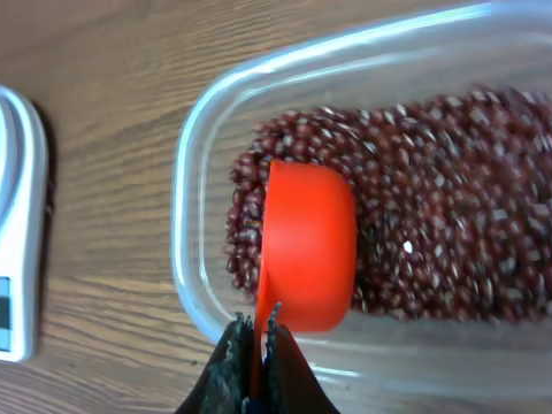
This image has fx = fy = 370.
Operator: What depth would a depth sensor at the camera report for the beans at 453,219, in centimetres? Number only.
Robot: 15.6
Operator: I'd like the distance from the camera to the spot at 204,305. [centimetres] Number only.
Robot: 14.3
Operator: Is the spot at 303,288 located more distant from the camera compared to the spot at 69,368?
Robot: no
Operator: am i right that the spot at 137,177 is further from camera than the spot at 453,225
Robot: yes
